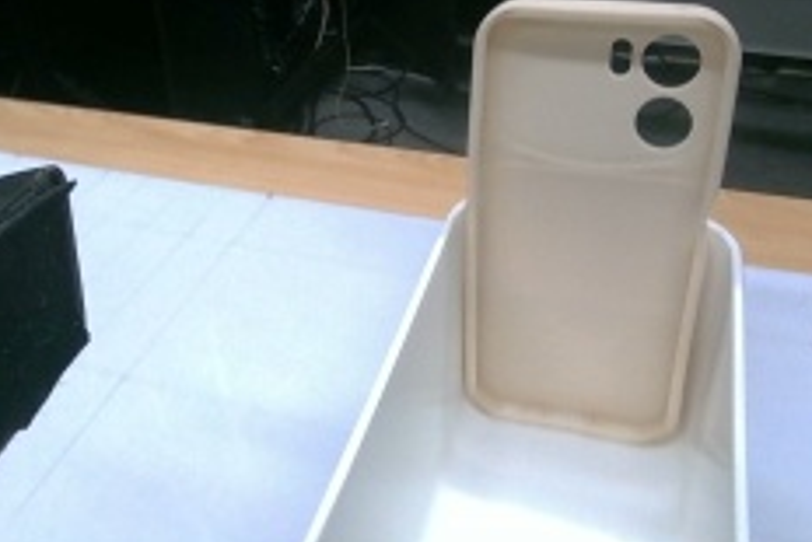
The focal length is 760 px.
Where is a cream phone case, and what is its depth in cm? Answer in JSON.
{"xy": [603, 75], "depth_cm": 24.9}
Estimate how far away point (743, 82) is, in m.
2.008
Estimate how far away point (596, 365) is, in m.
0.295
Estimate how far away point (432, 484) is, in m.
0.283
